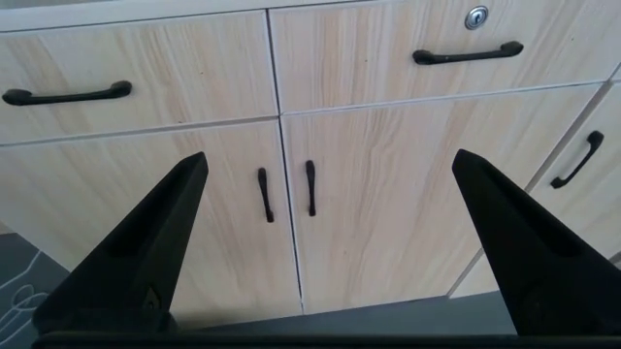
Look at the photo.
### Locate a drawer lock with one point.
[476, 15]

### Estimate the distance between the camera and the cabinet doors @ [286, 194].
58.9 centimetres.

### I want to know how far the point at [16, 78] is from the camera.
33.4 centimetres.

### Work out how far the point at [237, 176] is from the camera's viewpoint.
52.6 centimetres.

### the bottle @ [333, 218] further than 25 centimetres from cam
No bottle in view.

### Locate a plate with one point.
Not in frame.

